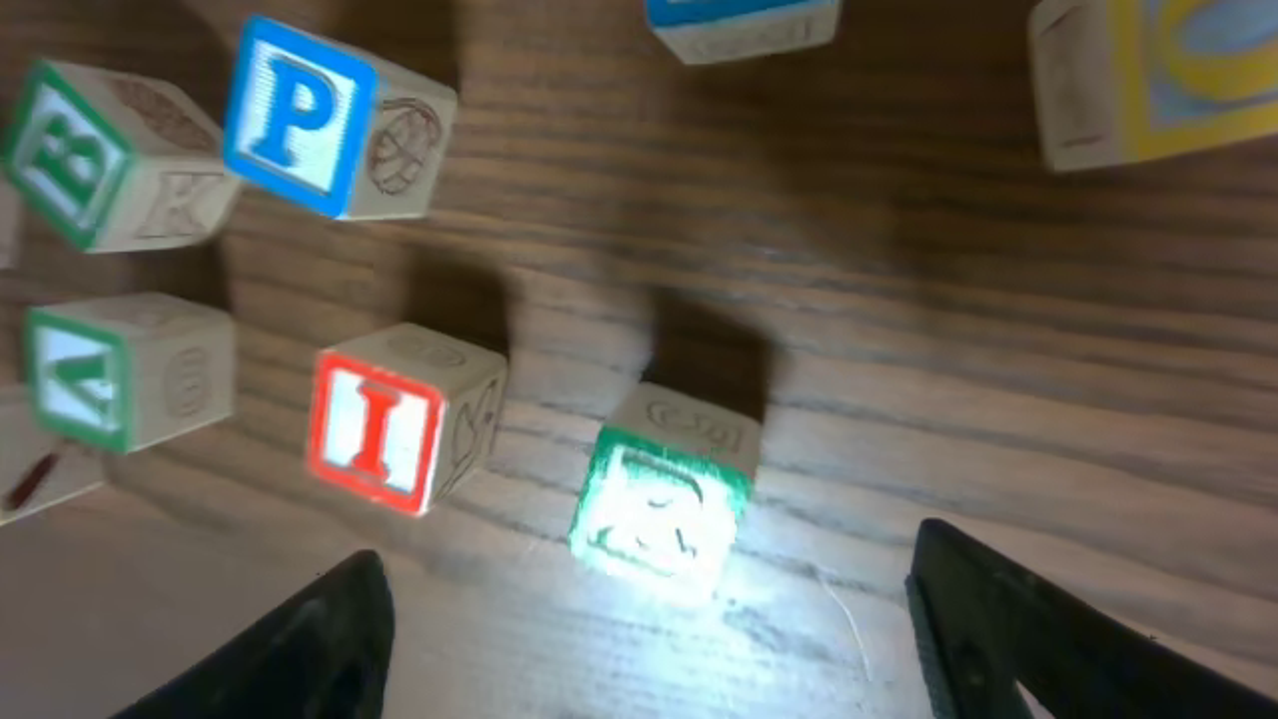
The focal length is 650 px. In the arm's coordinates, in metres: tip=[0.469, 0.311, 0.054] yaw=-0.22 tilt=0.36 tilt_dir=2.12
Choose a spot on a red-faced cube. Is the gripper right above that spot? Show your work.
Red-faced cube: at (410, 386)
Where the gripper would land: (670, 518)
Error right in the picture ≈ -0.053 m
Error up in the picture ≈ 0.022 m
Picture right, in the arm's axes = (cos(yaw), sin(yaw)) = (cos(-0.22), sin(-0.22)) = (0.976, -0.218)
Picture up, in the arm's axes = (-sin(yaw), cos(yaw)) = (0.218, 0.976)
Move = error right × picture right + error up × picture up = -0.053 × (0.976, -0.218) + 0.022 × (0.218, 0.976) = (-0.047, 0.033) m
Goal = tip + move = (0.469, 0.311) + (-0.047, 0.033) = (0.422, 0.344) m
Length of the move = √((-0.047)² + 0.033²) = 0.057 m
Lined up (within 0.02 m)? 0.057 ≥ 0.02, so no
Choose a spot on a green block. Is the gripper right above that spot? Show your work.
Green block: at (76, 352)
Where the gripper would land: (670, 518)
Error right in the picture ≈ -0.141 m
Error up in the picture ≈ 0.025 m
Picture right, in the arm's axes = (cos(yaw), sin(yaw)) = (cos(-0.22), sin(-0.22)) = (0.976, -0.218)
Picture up, in the arm's axes = (-sin(yaw), cos(yaw)) = (0.218, 0.976)
Move = error right × picture right + error up × picture up = -0.141 × (0.976, -0.218) + 0.025 × (0.218, 0.976) = (-0.132, 0.055) m
Goal = tip + move = (0.469, 0.311) + (-0.132, 0.055) = (0.337, 0.366) m
Length of the move = √((-0.132)² + 0.055²) = 0.143 m
Lined up (within 0.02 m)? 0.143 ≥ 0.02, so no
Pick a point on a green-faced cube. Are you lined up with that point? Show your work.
Green-faced cube: at (112, 142)
Where the gripper would land: (670, 518)
Error right in the picture ≈ -0.118 m
Error up in the picture ≈ 0.071 m
Picture right, in the arm's axes = (cos(yaw), sin(yaw)) = (cos(-0.22), sin(-0.22)) = (0.976, -0.218)
Picture up, in the arm's axes = (-sin(yaw), cos(yaw)) = (0.218, 0.976)
Move = error right × picture right + error up × picture up = -0.118 × (0.976, -0.218) + 0.071 × (0.218, 0.976) = (-0.100, 0.095) m
Goal = tip + move = (0.469, 0.311) + (-0.100, 0.095) = (0.369, 0.406) m
Length of the move = √((-0.100)² + 0.095²) = 0.138 m
Lined up (within 0.02 m)? 0.138 ≥ 0.02, so no
